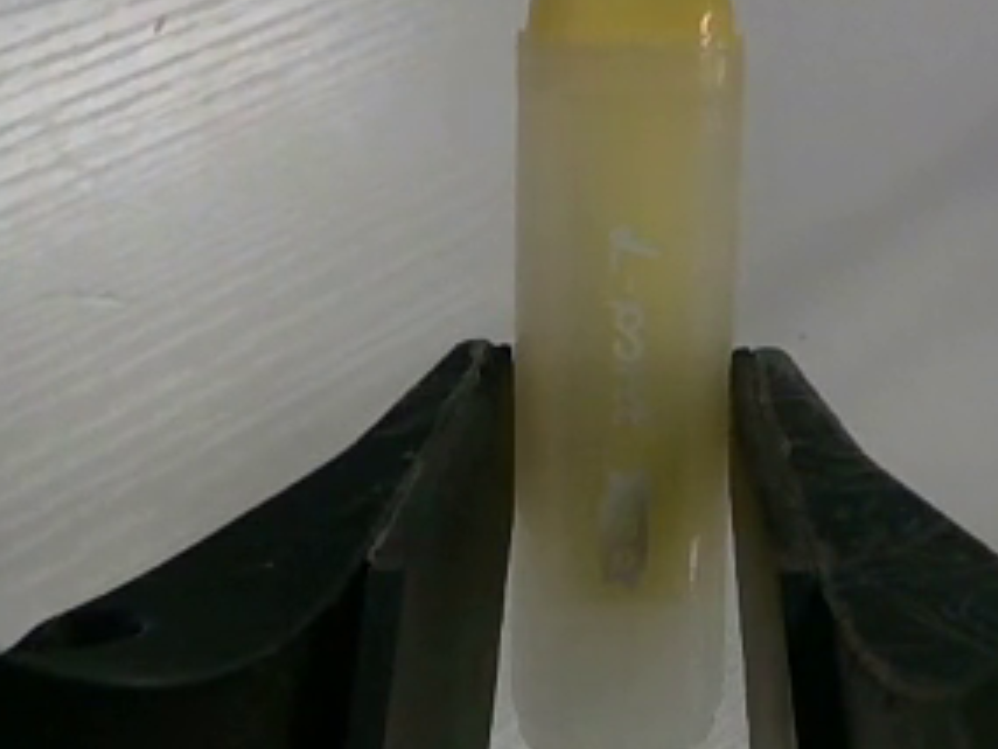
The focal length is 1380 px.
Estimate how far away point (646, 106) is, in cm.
13.6
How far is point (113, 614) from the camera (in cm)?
7.7
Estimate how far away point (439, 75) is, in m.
0.298
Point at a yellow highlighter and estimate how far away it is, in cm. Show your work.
Position in the image: (632, 54)
Endpoints: (520, 270), (734, 272)
Apparent span = √((734 - 520)² + (272 - 270)²) = 214 px
Actual span ≈ 2.3 cm
Distance from the camera = focal length · actual span / apparent span = 1380 · 2.3 / 214 = 14.8 cm
